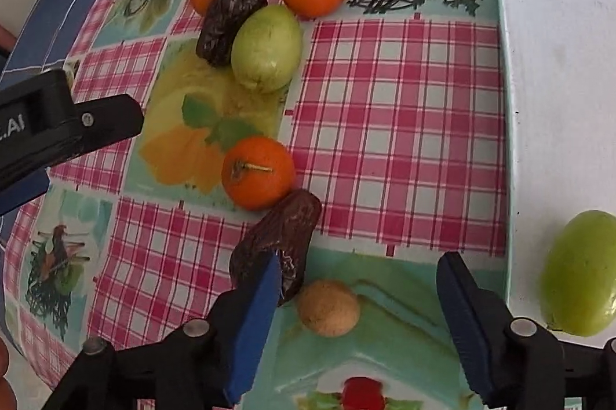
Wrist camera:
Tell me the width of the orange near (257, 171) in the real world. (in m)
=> To grasp the orange near (257, 171), the gripper must open about 0.035 meters.
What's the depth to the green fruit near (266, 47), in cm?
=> Looking through the camera, the green fruit near (266, 47) is about 16.6 centimeters away.
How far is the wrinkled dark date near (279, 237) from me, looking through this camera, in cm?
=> The estimated depth of the wrinkled dark date near (279, 237) from the camera is 14.6 centimeters.
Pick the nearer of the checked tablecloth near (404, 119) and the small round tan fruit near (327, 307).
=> The checked tablecloth near (404, 119) and the small round tan fruit near (327, 307) differ in depth, and the closer of them is the small round tan fruit.
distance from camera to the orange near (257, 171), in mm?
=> The orange near (257, 171) appears at a camera distance of 152 millimeters.
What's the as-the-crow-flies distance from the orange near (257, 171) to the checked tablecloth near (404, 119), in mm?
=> Between the orange near (257, 171) and the checked tablecloth near (404, 119), the distance is 75 millimeters.
